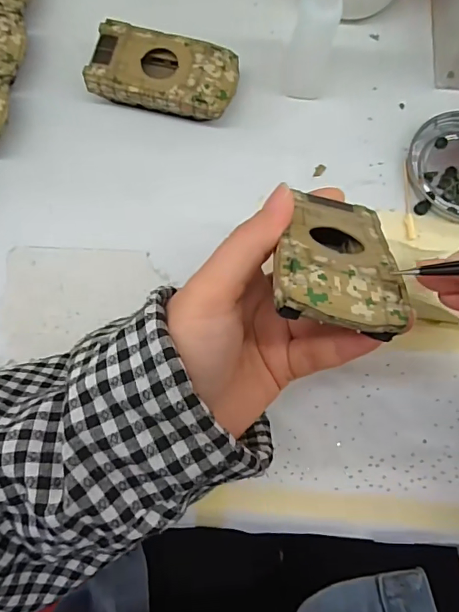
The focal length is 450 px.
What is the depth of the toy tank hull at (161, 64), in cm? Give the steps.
Edges: (92, 54), (236, 89)
True size ≈ 10.2 cm
Size in pixels = √((236 - 92)² + (89 - 54)²) = 148 px
Distance = focal length · true size / size in pixels = 450 · 10.2 / 148 = 31.0 cm
